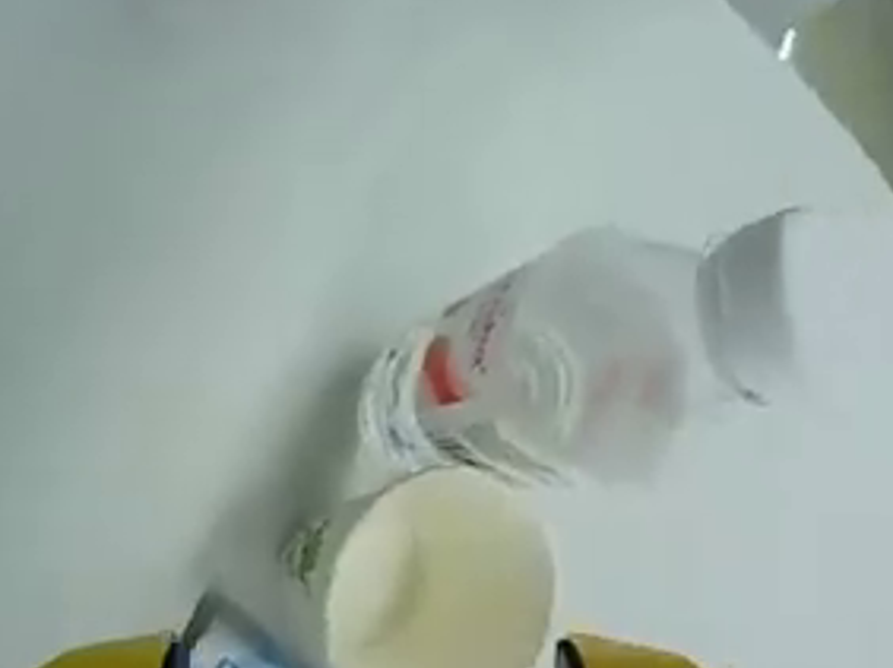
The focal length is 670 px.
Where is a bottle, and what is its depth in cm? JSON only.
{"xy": [558, 378], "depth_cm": 13.4}
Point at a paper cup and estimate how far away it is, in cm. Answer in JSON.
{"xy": [425, 609], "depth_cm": 16.2}
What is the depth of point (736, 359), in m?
0.103
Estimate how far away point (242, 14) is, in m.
0.268
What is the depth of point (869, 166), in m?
0.444
